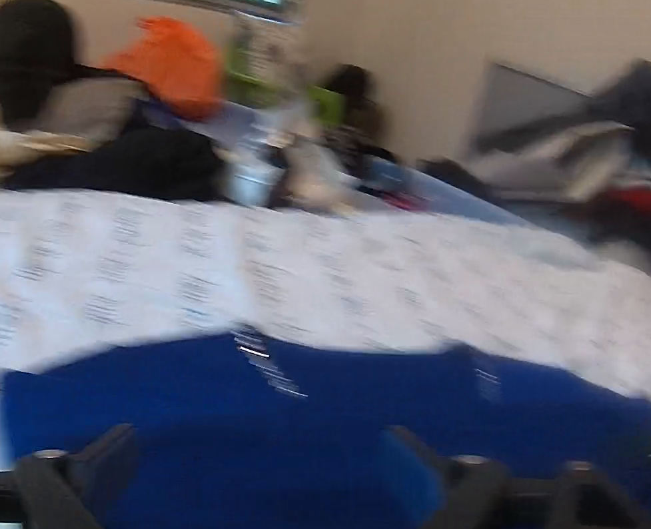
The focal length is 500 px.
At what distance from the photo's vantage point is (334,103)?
2494 millimetres

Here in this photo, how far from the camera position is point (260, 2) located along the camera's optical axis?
2265mm

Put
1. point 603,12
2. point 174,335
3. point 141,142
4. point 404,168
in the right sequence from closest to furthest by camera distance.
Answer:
point 174,335
point 141,142
point 404,168
point 603,12

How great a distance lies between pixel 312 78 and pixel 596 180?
1736 mm

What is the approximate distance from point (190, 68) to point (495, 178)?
1.17 metres

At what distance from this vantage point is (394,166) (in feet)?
3.21

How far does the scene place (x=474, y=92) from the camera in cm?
238.3

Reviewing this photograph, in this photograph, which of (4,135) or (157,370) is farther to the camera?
(4,135)

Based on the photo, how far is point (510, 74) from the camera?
2.19 meters

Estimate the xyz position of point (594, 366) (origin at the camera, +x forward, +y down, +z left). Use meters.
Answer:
(0.429, 0.091, -0.267)

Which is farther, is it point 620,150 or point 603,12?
point 603,12

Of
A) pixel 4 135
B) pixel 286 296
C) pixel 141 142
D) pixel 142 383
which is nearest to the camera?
pixel 142 383

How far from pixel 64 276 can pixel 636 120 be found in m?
1.77

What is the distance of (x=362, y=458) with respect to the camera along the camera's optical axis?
0.801ft

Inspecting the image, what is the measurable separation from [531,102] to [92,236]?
2.22m

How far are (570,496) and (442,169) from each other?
6.166 ft

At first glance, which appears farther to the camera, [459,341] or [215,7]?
[215,7]

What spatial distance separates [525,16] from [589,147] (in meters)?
1.02

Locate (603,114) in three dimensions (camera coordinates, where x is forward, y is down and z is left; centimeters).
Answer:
(156.5, -56.9, -103.3)

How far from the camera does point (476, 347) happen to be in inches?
15.44

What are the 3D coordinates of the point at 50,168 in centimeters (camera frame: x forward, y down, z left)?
(53.0, -12.4, 32.7)

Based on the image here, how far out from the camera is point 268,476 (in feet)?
0.69

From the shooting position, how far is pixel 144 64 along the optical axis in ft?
3.98
